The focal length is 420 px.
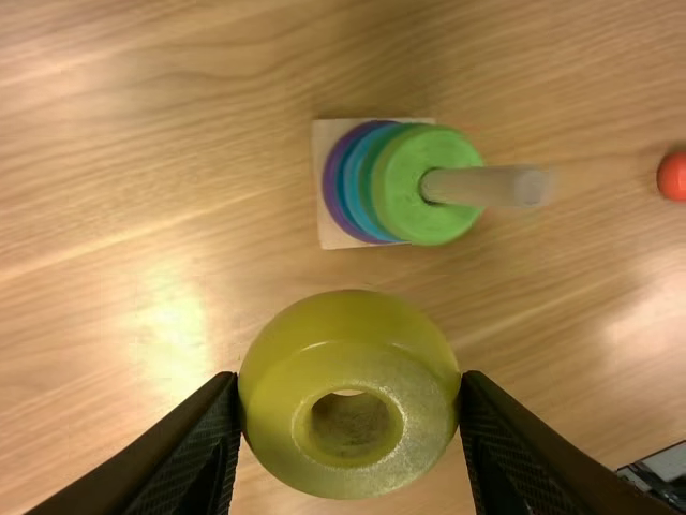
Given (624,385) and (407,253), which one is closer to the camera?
(407,253)

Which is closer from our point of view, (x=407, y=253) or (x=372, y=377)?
(x=372, y=377)

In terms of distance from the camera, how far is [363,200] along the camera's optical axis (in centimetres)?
20.9

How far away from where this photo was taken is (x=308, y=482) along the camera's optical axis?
0.277 feet

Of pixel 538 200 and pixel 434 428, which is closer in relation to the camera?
pixel 434 428

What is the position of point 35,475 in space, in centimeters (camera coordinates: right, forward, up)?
(-22.1, 29.5, -15.7)

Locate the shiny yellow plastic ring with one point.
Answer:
(279, 397)

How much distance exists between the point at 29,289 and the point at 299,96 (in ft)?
0.71

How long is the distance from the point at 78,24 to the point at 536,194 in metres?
0.28

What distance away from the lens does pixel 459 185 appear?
0.15 m

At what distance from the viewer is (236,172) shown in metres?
0.28

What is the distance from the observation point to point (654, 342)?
14.75 inches

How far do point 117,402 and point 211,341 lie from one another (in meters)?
0.08

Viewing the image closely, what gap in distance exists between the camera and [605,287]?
35.3 centimetres

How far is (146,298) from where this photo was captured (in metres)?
0.29

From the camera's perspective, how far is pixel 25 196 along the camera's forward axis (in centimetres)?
26.0

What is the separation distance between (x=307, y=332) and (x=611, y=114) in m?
0.35

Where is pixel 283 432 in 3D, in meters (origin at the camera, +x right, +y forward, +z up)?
(-0.012, 0.081, -0.035)
